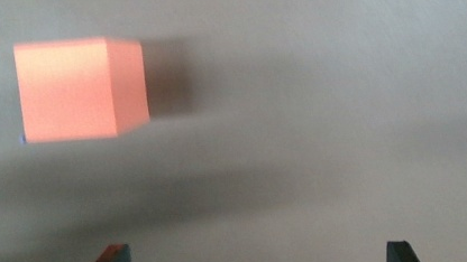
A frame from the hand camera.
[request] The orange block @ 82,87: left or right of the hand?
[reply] Left.
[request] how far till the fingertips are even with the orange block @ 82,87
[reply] 11 centimetres.
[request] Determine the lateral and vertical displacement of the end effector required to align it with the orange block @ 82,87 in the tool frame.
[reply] 12 centimetres to the left, 5 centimetres up.
